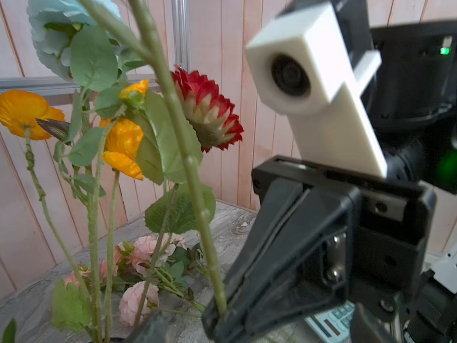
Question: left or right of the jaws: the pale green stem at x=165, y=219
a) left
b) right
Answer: a

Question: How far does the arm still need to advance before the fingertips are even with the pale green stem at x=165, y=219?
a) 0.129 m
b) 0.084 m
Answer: a

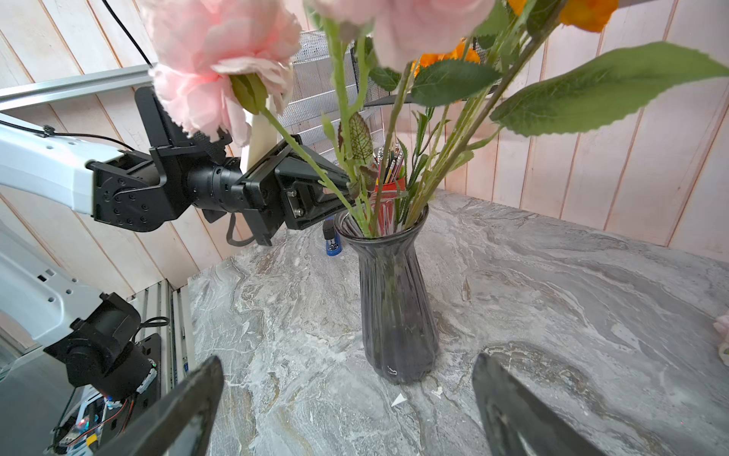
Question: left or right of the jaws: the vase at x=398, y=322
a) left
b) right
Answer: b

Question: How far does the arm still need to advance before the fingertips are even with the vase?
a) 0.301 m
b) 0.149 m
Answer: b

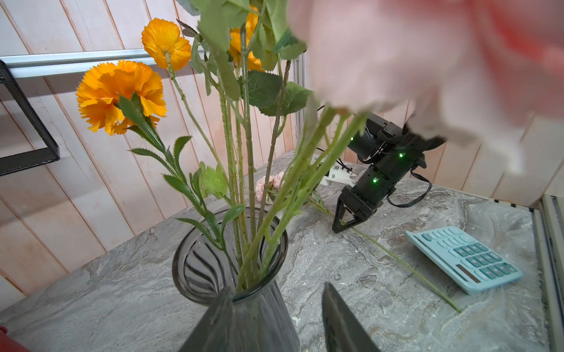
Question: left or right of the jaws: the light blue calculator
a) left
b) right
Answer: b

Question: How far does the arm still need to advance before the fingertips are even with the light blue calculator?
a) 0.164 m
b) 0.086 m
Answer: a

